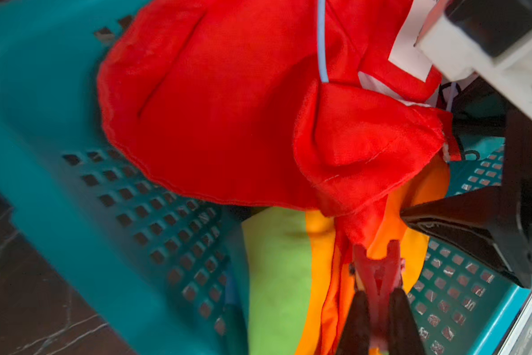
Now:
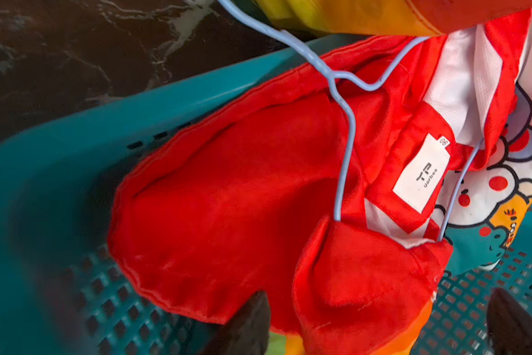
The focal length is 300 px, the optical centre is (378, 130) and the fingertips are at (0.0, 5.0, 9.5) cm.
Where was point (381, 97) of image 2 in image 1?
out of view
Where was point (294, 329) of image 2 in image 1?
[311, 203]
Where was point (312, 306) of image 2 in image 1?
[317, 163]
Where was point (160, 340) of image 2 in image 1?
[190, 230]
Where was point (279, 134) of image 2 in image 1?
[255, 16]
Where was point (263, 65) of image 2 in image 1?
out of view
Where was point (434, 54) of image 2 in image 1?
out of view
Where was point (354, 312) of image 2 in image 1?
[361, 166]
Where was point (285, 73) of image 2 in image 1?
out of view
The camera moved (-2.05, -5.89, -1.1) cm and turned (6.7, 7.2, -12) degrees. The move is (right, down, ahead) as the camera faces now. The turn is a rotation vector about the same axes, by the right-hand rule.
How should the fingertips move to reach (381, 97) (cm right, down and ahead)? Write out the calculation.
In image 1: out of view, so can't triangulate
Depth ≈ 18.2 cm
Right of the camera = (x - centre x) · depth / focal length = (381 - 378) · 18.2 / 300 = 0.2 cm
Down from the camera = (y - centre y) · depth / focal length = (97 - 130) · 18.2 / 300 = -2.0 cm
Offset = (right, down, depth) - fingertips = (0.2, -2.0, 18.2) - (0.0, 5.0, 9.5) = (0.2, -7.0, 8.7) cm
Would closing now pinch that exact spot? no
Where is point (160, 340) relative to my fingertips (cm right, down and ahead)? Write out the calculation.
In image 1: (190, 230)
Lens distortion: small
With the camera's turn undone = (190, 230) rotated by (-6.7, -7.2, 12) degrees = (99, 230)
Disparity in y = 230 - 340 = -110 px
Pixels from centre = 230 - 130 = 100 px
Depth = (focal length · move down - pixels from centre · move ahead) / disparity = (300 · (-5.89) - 100 · (-1.1)) / (-110) = (-1767 - (-110)) / (-110) = -1657 / (-110) = 15.1 cm
Right of the camera ≈ -11.0 cm
Down from the camera ≈ 9.9 cm
Offset = (right, down, depth) - fingertips = (-11.0, 9.9, 15.1) - (0.0, 5.0, 9.5) = (-11.0, 4.9, 5.6) cm
Would closing now pinch that exact spot? no
